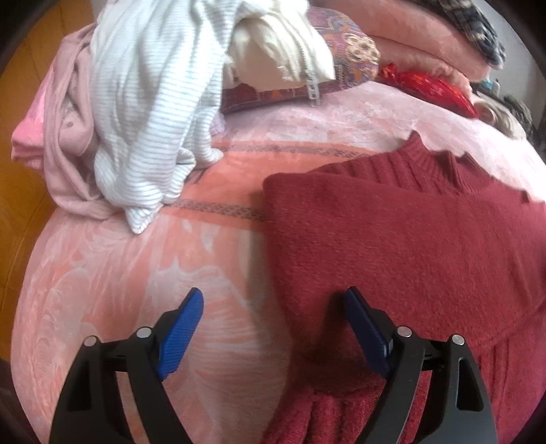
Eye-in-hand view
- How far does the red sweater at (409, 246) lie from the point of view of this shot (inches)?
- It's 5.0 in away.
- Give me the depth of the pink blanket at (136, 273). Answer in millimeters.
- 182 mm from the camera.
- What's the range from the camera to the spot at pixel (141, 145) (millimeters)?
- Maybe 154 mm.
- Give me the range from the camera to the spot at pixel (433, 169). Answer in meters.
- 0.180 m.
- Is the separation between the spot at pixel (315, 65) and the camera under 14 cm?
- No.
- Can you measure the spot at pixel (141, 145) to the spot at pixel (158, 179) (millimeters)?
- Roughly 42 mm.
